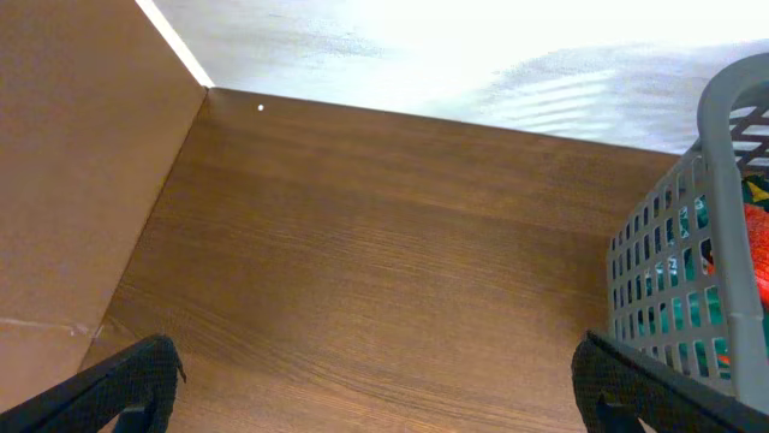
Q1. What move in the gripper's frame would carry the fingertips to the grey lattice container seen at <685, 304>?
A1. It's 22.6 centimetres to the right, 11.5 centimetres down and 16.2 centimetres forward.

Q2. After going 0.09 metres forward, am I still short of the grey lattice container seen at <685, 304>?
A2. yep

